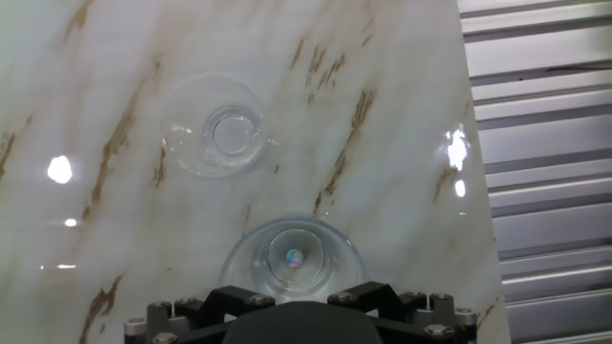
what is distance of the spot at pixel (x=241, y=268) to the camera
Tell me briefly. -> Roughly 386 mm from the viewpoint.
Going by depth from the camera, is the spot at pixel (x=320, y=267) the nearer one relative to the spot at pixel (x=197, y=320)? Return a boolean. -> False
need distance the spot at pixel (x=407, y=192) to the spot at pixel (x=442, y=255)
Tell me briefly. -> Just about 65 mm.
Tell me the distance between the camera and the spot at pixel (x=213, y=223). Tell me briefly. -> The depth is 387 mm.
What's the camera depth reading for the spot at pixel (x=407, y=192)? Tell me briefly. -> It's roughly 391 mm from the lens.
If I'm looking through this camera, how far away is the spot at pixel (x=240, y=16)? Tell me briefly. -> Roughly 389 mm from the viewpoint.
What depth would a depth sensor at the camera report for the spot at pixel (x=442, y=255)? Tell me briefly. -> 391 mm from the camera.
Give me the direct distance from the spot at pixel (x=241, y=268) to the spot at pixel (x=213, y=223). Tell me briefly. -> ~48 mm
